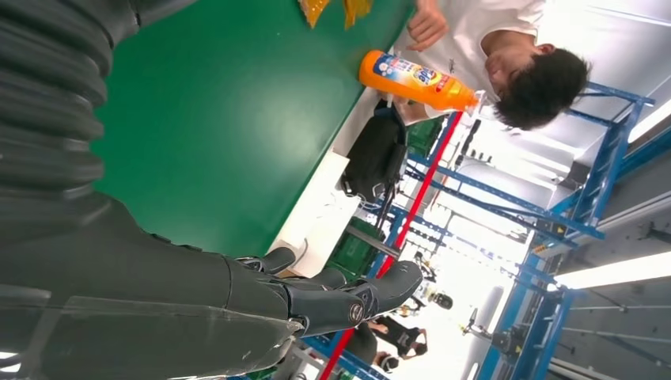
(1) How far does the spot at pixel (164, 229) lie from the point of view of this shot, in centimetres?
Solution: around 48.3 cm
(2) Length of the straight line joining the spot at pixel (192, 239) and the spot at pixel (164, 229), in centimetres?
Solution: around 6.7 cm
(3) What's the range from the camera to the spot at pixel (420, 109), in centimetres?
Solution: around 95.8 cm
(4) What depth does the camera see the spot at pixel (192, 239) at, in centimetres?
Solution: around 54.5 cm
